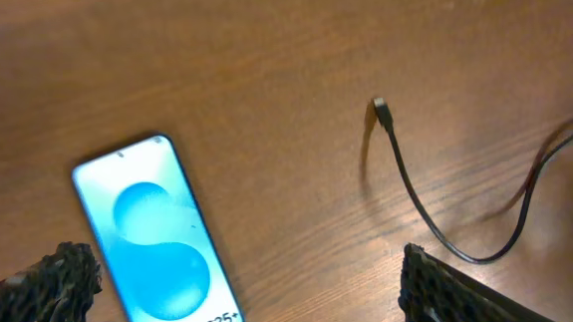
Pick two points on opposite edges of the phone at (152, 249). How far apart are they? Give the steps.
Physical size ≈ 7.4 cm
Opposite edges: (107, 268), (205, 228)
Apparent size = √((205 − 107)² + (268 − 228)²) = 106 px
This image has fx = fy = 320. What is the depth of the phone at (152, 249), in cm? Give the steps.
Distance from the camera = focal length × physical size ÷ apparent size = 320 × 7.4 ÷ 106 = 22.3 cm
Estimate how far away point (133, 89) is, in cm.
25.2
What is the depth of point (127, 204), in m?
0.23
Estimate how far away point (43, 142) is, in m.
0.24
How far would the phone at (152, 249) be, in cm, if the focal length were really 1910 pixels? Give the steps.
Distance from the camera = focal length × physical size ÷ apparent size = 1910 × 7.4 ÷ 106 = 133.3 cm
